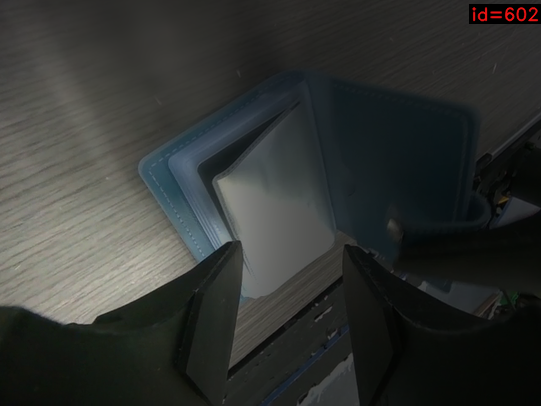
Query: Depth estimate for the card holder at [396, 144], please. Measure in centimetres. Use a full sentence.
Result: From the lens, the card holder at [396, 144] is about 13.8 centimetres away.
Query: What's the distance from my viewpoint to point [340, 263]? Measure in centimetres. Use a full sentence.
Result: Relative to the camera, point [340, 263] sits at a depth of 26.5 centimetres.
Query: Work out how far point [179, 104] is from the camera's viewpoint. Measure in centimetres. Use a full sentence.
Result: The range from the camera to point [179, 104] is 13.9 centimetres.
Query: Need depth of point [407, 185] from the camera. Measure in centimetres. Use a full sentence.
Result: From where the picture was taken, point [407, 185] is about 14.6 centimetres away.
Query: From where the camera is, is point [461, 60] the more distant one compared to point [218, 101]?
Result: yes
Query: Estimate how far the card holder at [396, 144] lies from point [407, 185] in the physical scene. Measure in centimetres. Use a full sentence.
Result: Between point [407, 185] and the card holder at [396, 144], the distance is 1.9 centimetres.
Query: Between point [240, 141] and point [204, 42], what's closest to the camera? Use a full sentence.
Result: Point [240, 141] and point [204, 42] differ in depth, and the closer of them is point [204, 42].
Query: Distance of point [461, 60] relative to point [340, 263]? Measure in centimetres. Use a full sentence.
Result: A string stretched from point [340, 263] to point [461, 60] would measure 17.1 centimetres.
